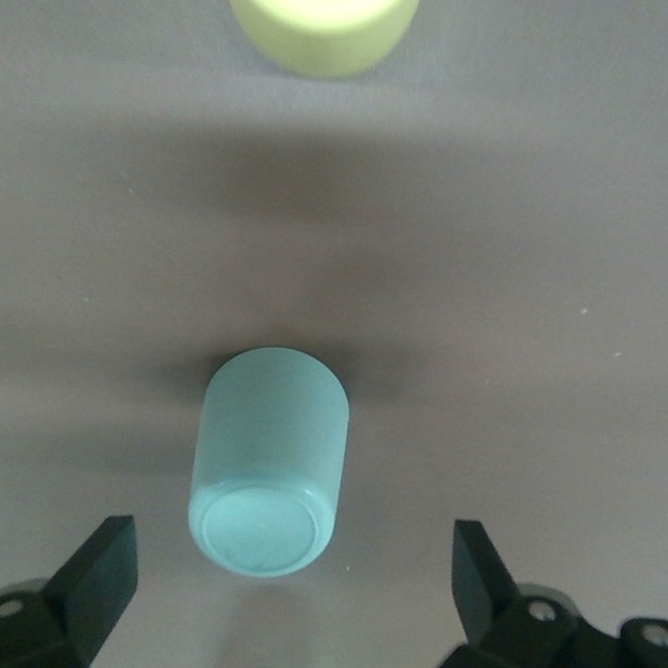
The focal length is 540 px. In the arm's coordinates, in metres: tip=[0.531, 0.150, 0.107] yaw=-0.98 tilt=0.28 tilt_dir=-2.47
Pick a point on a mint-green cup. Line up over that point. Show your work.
Mint-green cup: at (270, 459)
Spot straight below the gripper: (303, 442)
Offset right in the image ≈ -0.012 m
Offset up in the image ≈ 0.000 m
Image right, in the arm's axes = (cos(yaw), sin(yaw)) = (cos(-0.98), sin(-0.98)) = (0.557, -0.830)
Image up, in the arm's axes = (-sin(yaw), cos(yaw)) = (0.830, 0.557)
Move = offset right × image right + offset up × image up = -0.012 × (0.557, -0.830) + 0.000 × (0.830, 0.557) = (-0.007, 0.010) m
Goal = tip + move = (0.531, 0.150) + (-0.007, 0.010) = (0.524, 0.160) m
Distance to move = √((-0.007)² + 0.010²) = 0.012 m
Lined up already (within 0.02 m)? 0.012 < 0.02, so yes
